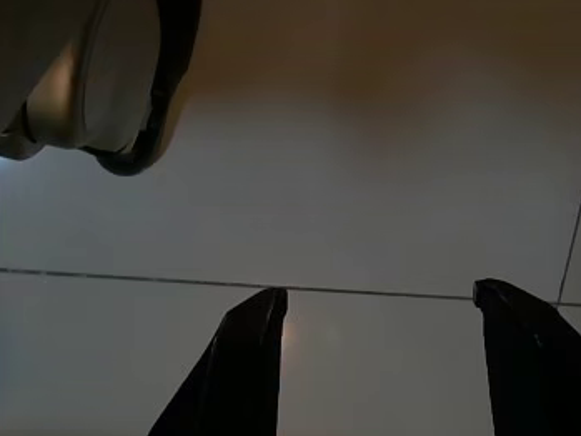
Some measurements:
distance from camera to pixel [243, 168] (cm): 59.4
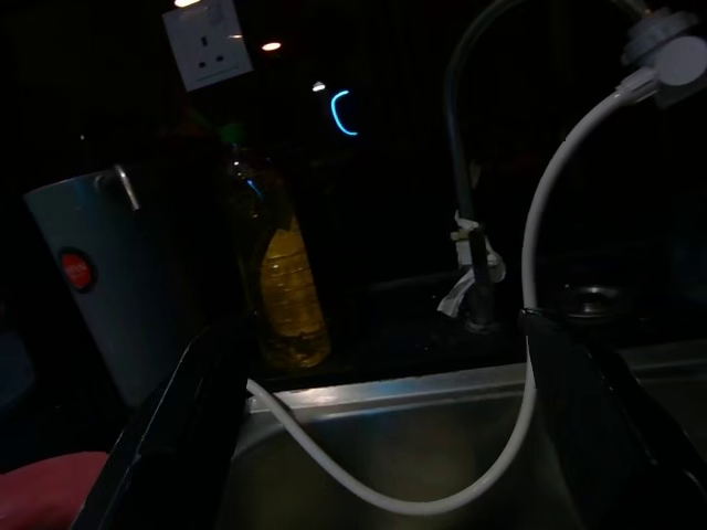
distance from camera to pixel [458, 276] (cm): 49.4
